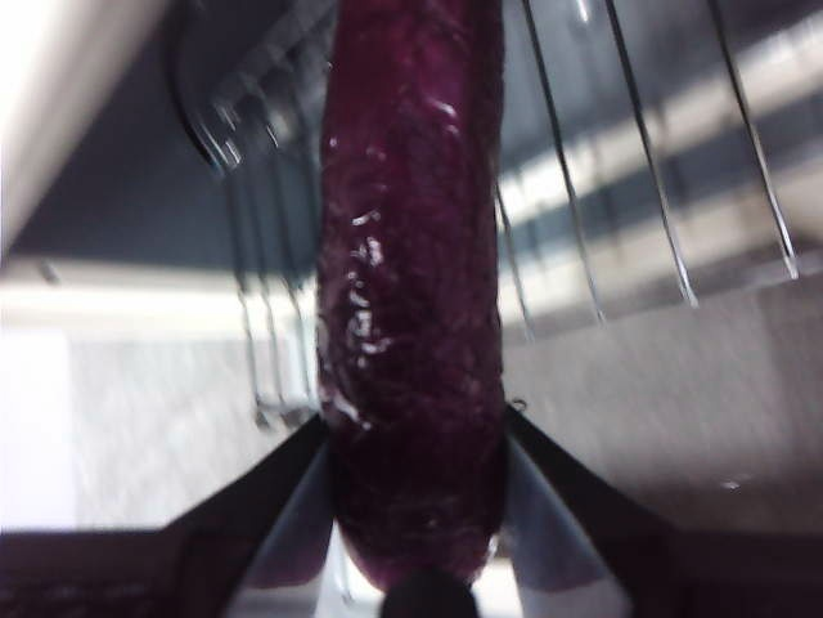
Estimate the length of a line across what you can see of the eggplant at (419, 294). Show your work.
Physical size ≈ 3.2 cm
Edge pixels: (318, 295), (496, 294)
Size in the image = √((496 - 318)² + (295 - 294)²) = 178 px
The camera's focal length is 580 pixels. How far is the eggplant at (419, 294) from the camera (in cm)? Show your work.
Distance = focal length · physical size / size in the image = 580 · 3.2 / 178 = 10.4 cm
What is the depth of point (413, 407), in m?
0.097
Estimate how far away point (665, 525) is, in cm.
8.3
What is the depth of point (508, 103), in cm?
26.3
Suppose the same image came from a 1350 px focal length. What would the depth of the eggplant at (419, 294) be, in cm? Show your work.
Distance = focal length · physical size / size in the image = 1350 · 3.2 / 178 = 24.3 cm
